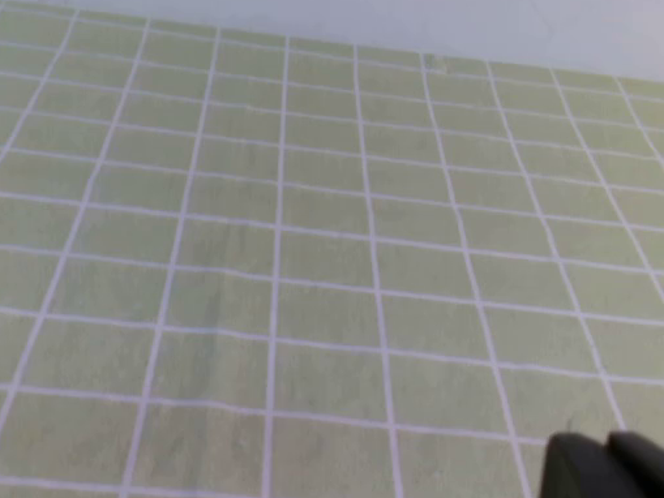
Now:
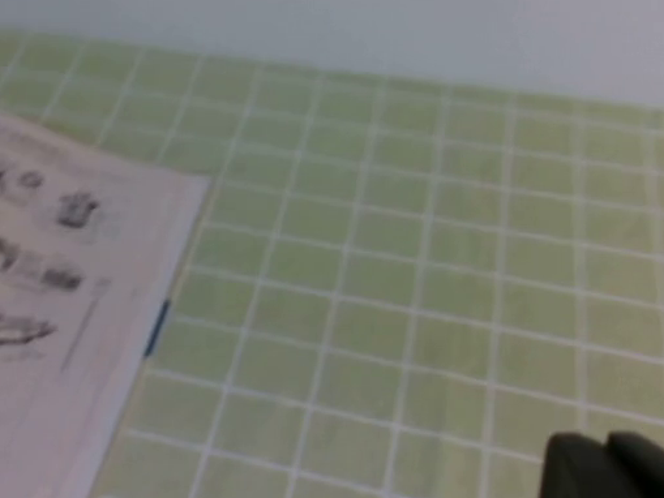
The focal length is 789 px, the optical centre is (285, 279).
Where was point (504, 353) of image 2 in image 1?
[295, 253]
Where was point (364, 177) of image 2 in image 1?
[125, 99]
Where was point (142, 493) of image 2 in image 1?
out of view
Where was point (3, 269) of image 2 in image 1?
out of view
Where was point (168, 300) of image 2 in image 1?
out of view
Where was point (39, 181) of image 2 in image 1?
out of view
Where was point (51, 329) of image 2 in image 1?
out of view
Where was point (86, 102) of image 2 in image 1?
out of view
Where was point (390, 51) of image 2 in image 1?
out of view
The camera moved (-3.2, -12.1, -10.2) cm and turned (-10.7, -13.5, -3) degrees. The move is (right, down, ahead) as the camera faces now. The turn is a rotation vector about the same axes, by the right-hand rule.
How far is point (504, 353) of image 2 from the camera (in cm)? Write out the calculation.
Match in image 1: (295, 253)
Lens distortion: small
With the camera's turn undone = (295, 253) rotated by (10.7, 13.5, 3) degrees = (494, 105)
Parallax in y = 105 - 353 = -248 px
Pixels from centre = 105 - 279 = -174 px
Depth = (focal length * move down - pixels from centre * move ahead) / parallax = (789 * (-12.1) - (-174) * (-10.2)) / (-248) = (-9546.9 - 1774.8) / (-248) = -11321.7 / (-248) = 45.7 cm
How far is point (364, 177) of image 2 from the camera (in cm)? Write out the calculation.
Match in image 1: (125, 99)
Lens distortion: small
With the camera's turn undone = (125, 99) rotated by (10.7, 13.5, 3) degrees = (323, -64)
Parallax in y = -64 - 177 = -241 px
Pixels from centre = -64 - 279 = -343 px
Depth = (focal length * move down - pixels from centre * move ahead) / parallax = (789 * (-12.1) - (-343) * (-10.2)) / (-241) = (-9546.9 - 3498.6) / (-241) = -13045.5 / (-241) = 54.1 cm
